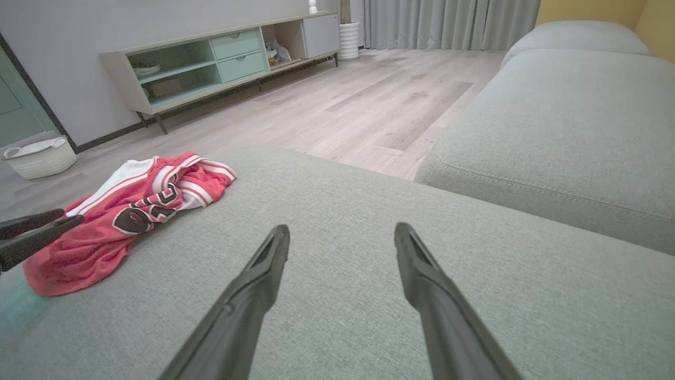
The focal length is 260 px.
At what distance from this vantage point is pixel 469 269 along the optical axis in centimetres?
22.4

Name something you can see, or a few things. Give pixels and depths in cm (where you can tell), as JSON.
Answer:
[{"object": "garment", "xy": [121, 211], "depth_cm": 28.9}, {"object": "white basket", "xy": [37, 155]}]

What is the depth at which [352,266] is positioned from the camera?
0.238m

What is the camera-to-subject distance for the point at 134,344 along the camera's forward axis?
20.7 centimetres

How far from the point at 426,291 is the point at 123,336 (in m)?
0.262

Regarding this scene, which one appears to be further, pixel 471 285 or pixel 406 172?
pixel 406 172

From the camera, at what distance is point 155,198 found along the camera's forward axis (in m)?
0.313

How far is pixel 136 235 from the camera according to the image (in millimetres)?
304

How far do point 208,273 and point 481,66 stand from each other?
2.816 metres

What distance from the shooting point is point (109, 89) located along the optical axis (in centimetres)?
166.0

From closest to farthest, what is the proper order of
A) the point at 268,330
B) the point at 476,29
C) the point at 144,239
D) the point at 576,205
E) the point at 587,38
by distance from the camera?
the point at 268,330 < the point at 144,239 < the point at 576,205 < the point at 587,38 < the point at 476,29

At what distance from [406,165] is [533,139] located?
676mm

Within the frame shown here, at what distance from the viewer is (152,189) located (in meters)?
0.326

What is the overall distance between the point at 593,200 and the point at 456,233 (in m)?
0.252

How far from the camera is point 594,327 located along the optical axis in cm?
17.4

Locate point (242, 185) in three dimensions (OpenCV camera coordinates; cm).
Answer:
(-14.1, -3.9, 38.5)

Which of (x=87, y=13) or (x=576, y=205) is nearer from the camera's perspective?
(x=576, y=205)

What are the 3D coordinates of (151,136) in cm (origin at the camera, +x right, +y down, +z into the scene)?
(-125.6, -50.5, 172.2)
